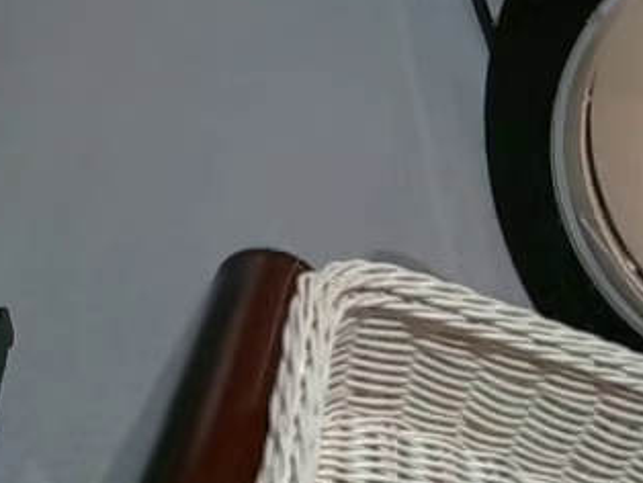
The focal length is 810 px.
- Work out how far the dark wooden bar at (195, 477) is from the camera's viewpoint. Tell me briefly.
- Close to 26.2 cm.
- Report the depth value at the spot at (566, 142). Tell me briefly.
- 45.8 cm.
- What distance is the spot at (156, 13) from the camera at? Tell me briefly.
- Around 118.3 cm.
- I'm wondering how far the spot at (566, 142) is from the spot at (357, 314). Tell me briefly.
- I get 22.6 cm.
